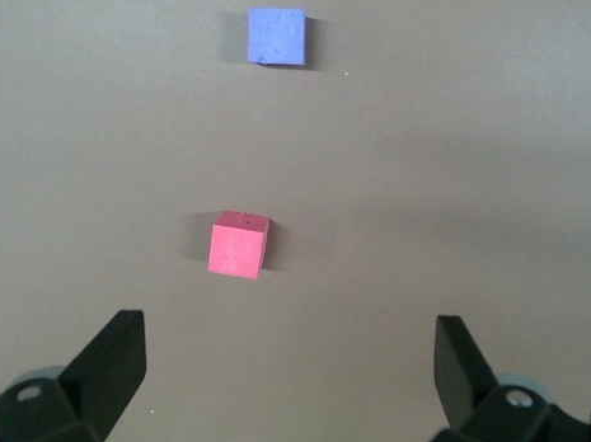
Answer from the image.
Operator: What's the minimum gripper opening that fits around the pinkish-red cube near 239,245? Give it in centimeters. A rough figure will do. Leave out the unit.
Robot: 7
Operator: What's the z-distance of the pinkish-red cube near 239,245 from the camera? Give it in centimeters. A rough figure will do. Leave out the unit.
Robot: 58
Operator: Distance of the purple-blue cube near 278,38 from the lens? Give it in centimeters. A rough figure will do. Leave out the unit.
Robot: 54
